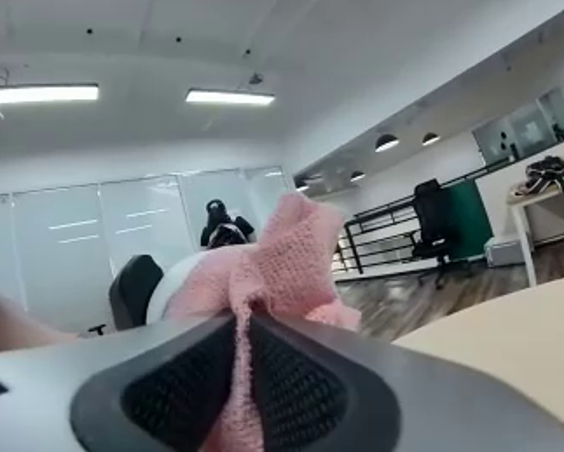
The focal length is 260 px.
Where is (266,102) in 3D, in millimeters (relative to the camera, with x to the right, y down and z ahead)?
(-189, -1672, 3300)

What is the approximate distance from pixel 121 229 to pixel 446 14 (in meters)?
4.85

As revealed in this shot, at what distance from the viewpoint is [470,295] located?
2206 mm

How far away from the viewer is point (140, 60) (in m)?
2.62

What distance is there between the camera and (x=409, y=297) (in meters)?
2.86

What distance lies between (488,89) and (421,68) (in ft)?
11.70

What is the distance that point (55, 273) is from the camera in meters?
2.42

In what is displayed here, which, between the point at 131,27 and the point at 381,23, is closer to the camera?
the point at 131,27

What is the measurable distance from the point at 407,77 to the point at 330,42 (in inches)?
55.56

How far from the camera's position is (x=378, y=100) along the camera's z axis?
327.1 centimetres

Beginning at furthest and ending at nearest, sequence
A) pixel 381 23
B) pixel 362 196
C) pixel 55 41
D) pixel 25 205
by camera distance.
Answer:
pixel 362 196 > pixel 381 23 > pixel 25 205 > pixel 55 41

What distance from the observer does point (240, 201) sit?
4.09 meters

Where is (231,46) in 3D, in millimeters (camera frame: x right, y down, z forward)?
(-651, -2447, 3028)

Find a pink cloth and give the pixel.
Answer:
(257,274)

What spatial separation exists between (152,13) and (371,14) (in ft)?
9.62

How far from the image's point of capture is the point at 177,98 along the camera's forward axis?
361.8 cm

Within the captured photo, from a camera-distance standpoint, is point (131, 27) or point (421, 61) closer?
point (131, 27)

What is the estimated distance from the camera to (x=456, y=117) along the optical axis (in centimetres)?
533.5
